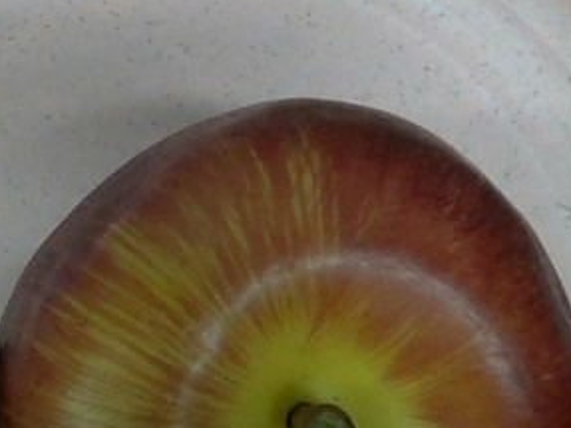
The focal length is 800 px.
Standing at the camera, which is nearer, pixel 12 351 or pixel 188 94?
pixel 12 351

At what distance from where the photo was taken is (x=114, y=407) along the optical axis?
0.078 meters

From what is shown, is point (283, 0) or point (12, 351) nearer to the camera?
point (12, 351)

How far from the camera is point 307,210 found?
8.4cm

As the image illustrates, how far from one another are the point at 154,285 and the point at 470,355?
0.109ft

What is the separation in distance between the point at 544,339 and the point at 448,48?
3.83 inches

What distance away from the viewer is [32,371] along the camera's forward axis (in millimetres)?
83

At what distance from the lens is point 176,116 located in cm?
15.8

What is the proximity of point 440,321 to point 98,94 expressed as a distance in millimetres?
94

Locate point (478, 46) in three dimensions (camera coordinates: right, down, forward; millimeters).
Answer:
(40, -35, 172)

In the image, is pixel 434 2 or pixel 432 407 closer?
pixel 432 407

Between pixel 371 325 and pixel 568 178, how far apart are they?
10.2cm

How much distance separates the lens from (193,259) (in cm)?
8.2

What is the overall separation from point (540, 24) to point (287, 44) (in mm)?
52

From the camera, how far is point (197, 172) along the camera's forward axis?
8.6cm

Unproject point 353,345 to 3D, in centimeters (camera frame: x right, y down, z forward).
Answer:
(0.7, 1.3, 8.3)

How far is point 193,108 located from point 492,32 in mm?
65

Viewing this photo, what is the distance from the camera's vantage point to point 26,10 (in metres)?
0.152

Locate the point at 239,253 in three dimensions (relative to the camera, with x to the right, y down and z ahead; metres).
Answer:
(-0.005, 0.004, 0.082)

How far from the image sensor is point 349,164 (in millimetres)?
87

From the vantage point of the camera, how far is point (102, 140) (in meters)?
0.153
